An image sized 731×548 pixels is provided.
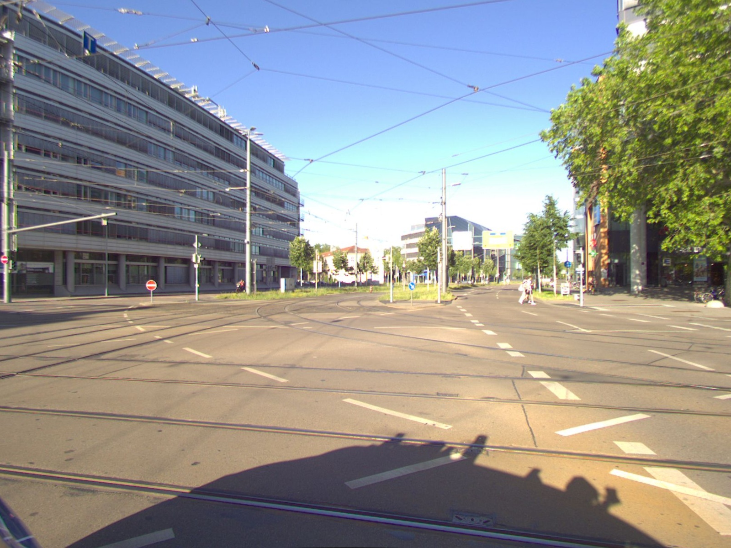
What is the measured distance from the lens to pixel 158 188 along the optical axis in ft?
172

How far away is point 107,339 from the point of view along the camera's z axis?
44.3 ft

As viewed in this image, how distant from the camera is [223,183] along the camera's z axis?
6674 centimetres

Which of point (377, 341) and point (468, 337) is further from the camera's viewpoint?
point (468, 337)

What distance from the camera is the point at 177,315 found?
23950mm

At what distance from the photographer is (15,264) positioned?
3944 cm

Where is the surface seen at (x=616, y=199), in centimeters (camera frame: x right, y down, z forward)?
(1528, -442, 2840)

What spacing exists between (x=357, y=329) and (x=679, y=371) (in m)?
9.71

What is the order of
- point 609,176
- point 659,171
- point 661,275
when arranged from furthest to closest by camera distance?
point 661,275 > point 609,176 > point 659,171

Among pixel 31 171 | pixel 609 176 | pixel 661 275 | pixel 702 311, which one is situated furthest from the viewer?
pixel 661 275

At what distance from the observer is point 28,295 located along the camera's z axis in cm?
4020

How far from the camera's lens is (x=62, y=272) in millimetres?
42184

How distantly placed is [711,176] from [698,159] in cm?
345

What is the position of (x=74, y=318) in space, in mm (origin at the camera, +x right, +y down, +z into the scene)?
(-14259, 2142, 21853)

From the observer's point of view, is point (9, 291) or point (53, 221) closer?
point (9, 291)

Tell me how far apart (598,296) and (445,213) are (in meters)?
23.9

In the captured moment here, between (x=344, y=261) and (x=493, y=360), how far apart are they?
50441mm

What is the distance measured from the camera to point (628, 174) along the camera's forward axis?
85.5 feet

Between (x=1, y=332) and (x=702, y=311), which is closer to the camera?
(x=1, y=332)

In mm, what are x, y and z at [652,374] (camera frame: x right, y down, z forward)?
(4947, 1685, 8054)

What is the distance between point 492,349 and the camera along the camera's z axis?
11088 millimetres

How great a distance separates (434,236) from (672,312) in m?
22.1

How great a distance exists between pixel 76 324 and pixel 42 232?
20.7 m
